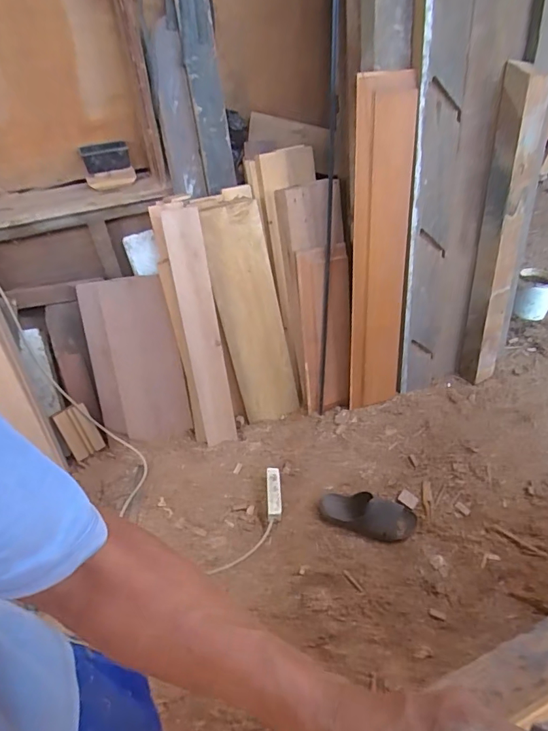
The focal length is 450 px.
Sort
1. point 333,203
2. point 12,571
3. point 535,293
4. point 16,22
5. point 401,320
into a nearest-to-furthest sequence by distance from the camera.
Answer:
point 12,571 < point 16,22 < point 333,203 < point 401,320 < point 535,293

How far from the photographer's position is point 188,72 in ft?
3.964

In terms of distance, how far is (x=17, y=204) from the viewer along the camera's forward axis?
4.232 ft

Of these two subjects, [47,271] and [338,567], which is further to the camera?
[47,271]

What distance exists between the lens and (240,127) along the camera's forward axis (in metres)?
1.304

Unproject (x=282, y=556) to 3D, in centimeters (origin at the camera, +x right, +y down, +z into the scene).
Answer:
(2.5, 53.1, 125.4)

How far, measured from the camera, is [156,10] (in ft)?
3.483

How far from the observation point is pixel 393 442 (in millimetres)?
1549

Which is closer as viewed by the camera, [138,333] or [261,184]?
[261,184]

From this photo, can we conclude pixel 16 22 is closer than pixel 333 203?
Yes

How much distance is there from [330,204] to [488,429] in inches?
37.46

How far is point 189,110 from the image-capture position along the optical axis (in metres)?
1.239

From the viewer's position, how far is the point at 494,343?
171.6 cm

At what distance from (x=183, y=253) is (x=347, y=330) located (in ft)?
2.073

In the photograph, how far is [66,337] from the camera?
1499 millimetres

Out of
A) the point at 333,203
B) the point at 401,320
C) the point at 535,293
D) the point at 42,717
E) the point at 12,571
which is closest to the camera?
the point at 12,571

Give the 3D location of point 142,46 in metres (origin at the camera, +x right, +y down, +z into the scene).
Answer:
(-0.326, -0.794, 1.119)

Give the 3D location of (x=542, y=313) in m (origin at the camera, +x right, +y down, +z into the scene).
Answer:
(1.222, -0.237, 2.050)

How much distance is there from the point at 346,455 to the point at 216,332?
596 millimetres

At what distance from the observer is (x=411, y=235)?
144.3cm

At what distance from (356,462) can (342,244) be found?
71.9cm

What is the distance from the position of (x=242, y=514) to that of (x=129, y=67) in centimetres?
124.8

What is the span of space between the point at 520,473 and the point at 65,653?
1401mm
